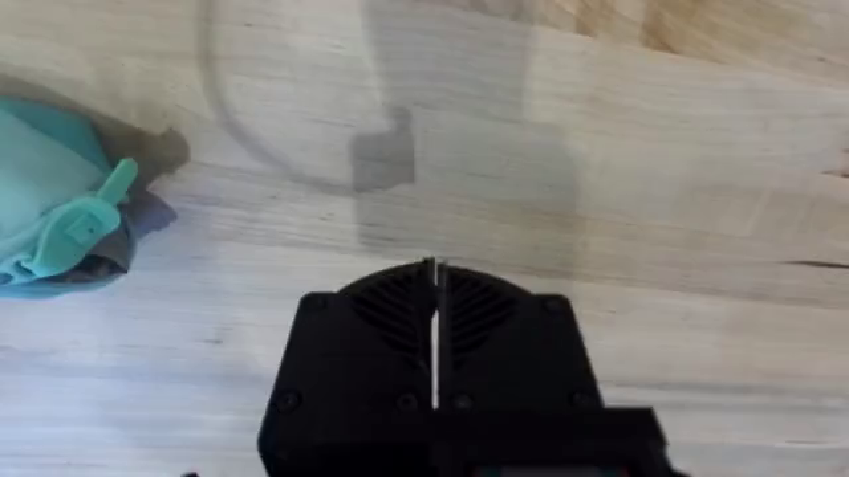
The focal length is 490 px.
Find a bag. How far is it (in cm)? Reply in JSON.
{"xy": [66, 233], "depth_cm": 17.5}
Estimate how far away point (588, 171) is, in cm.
26.2
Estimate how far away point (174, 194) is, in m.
0.246
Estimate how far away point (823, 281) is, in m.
0.321
